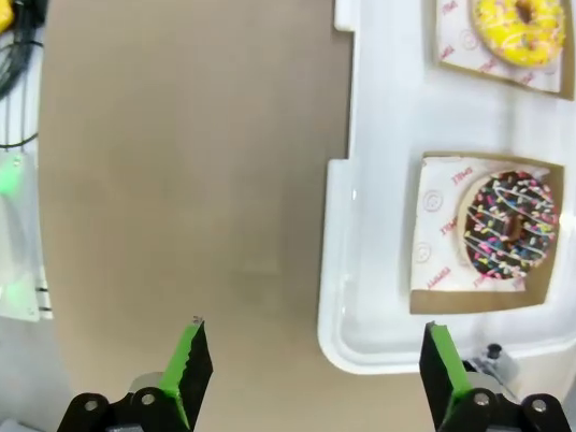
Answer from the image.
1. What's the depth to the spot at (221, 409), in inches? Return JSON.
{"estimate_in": 14.1}
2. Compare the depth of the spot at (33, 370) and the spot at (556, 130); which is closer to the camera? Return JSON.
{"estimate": "spot at (556, 130)"}
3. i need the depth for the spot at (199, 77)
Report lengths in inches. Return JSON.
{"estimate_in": 11.7}
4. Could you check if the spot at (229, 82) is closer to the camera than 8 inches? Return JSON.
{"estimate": false}
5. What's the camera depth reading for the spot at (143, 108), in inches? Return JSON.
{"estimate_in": 11.8}
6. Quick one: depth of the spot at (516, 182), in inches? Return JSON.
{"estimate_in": 11.0}
